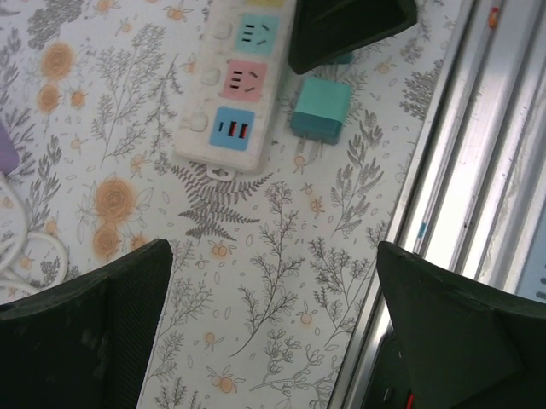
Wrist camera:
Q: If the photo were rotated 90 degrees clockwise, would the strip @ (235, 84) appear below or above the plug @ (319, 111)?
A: above
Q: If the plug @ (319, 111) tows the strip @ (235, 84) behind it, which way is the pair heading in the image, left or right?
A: right
